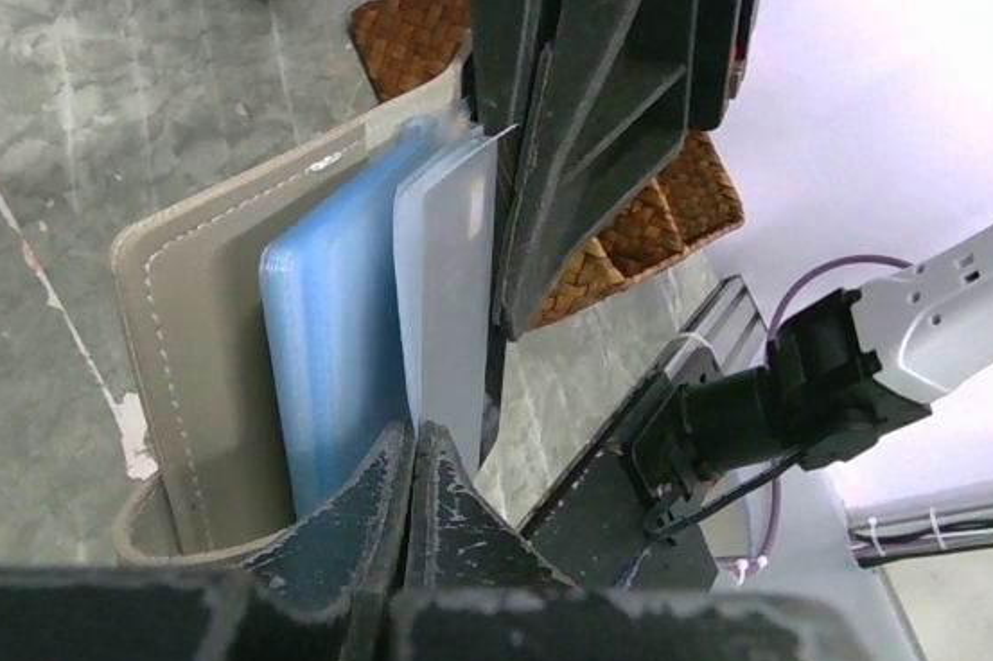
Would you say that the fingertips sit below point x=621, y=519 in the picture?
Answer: No.
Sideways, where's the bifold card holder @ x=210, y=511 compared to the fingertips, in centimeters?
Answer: Left: 3.5 centimeters.
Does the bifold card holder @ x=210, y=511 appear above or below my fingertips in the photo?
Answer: Below.
